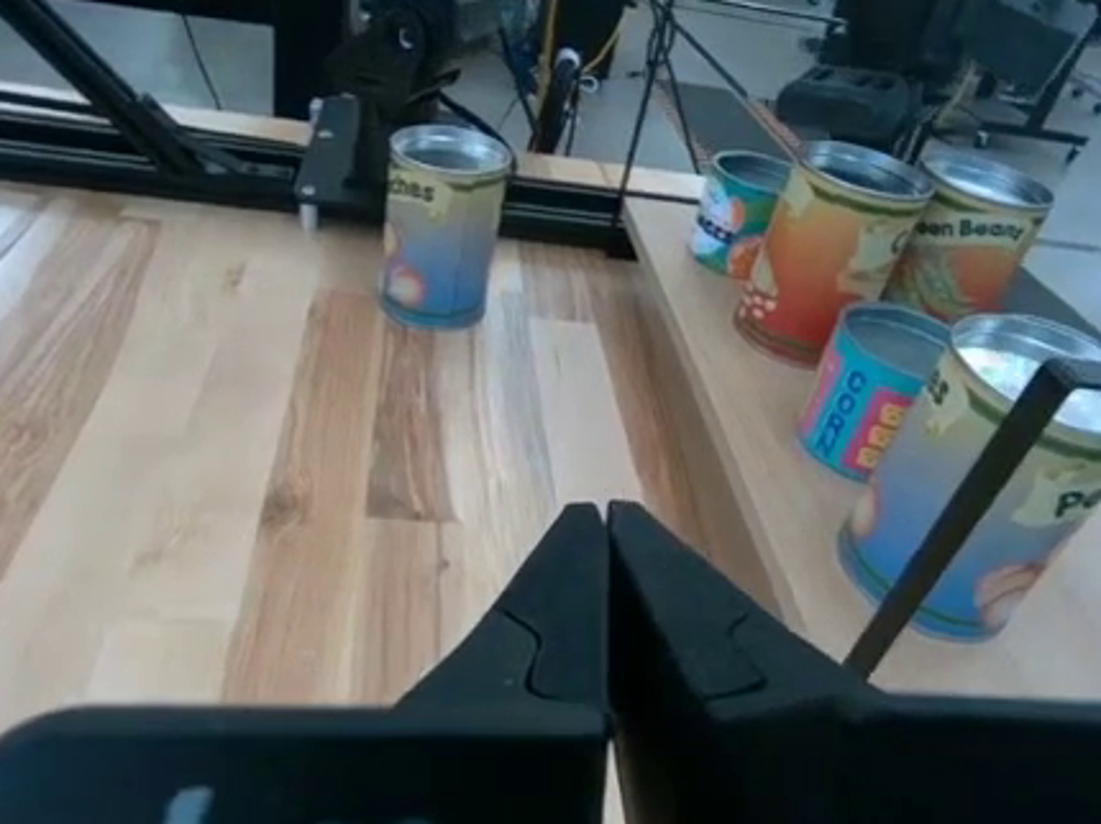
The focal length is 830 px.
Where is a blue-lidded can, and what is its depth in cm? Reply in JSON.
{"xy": [887, 344], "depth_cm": 36.4}
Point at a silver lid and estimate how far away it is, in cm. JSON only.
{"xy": [981, 177], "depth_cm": 42.5}
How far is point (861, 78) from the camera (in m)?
0.412
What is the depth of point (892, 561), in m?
0.305
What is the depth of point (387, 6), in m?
0.515
